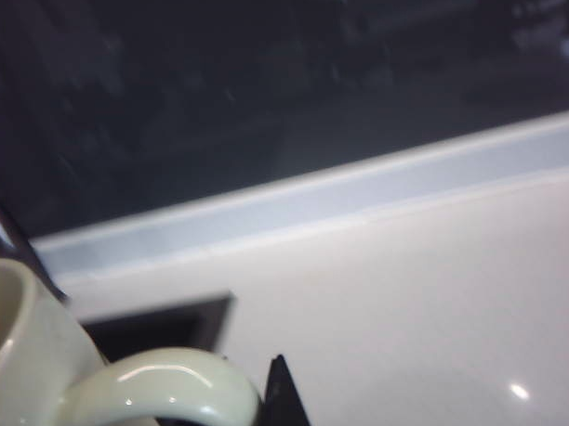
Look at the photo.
**Is it the spot at (366, 171) or the spot at (23, 208) that's closer to the camera?**
That's the spot at (366, 171).

**Pick the nearer of the spot at (17, 63) and the spot at (542, 195).**
The spot at (542, 195) is in front.

**What is the distance between the camera and the spot at (355, 59) (mm)?**
It's about 431 millimetres away.

**how far away is the spot at (406, 340) from the camera in this shot
(Unit: mm)**
Close to 293 millimetres.

**How far away from the viewer does the spot at (490, 126) sit (mm)?**
I'd say 439 millimetres.

**What's the 3D distance the spot at (355, 59) to the spot at (490, 126) (mm)?**
158 millimetres

